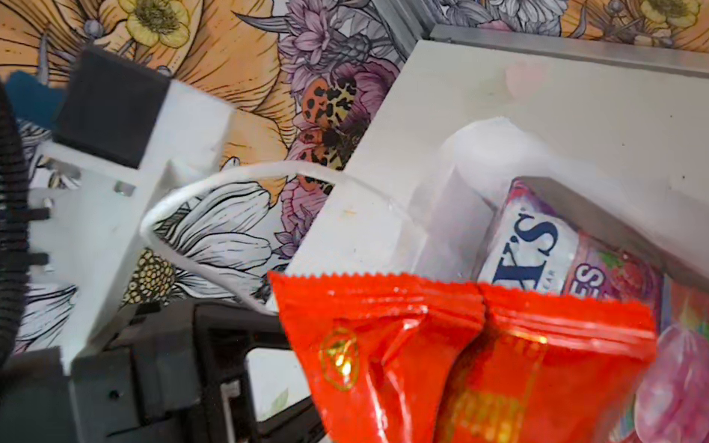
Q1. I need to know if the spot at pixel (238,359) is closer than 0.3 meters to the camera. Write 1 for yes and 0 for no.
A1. 1

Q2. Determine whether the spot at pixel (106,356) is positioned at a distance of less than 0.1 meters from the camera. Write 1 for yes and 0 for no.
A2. 0

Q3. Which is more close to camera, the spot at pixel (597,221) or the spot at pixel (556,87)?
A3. The spot at pixel (597,221).

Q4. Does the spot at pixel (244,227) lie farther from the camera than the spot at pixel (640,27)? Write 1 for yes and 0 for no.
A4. 1

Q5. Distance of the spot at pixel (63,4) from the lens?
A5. 0.505 meters.

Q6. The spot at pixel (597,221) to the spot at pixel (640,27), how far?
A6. 0.391 meters.

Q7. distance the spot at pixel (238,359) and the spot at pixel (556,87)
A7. 0.468 meters.

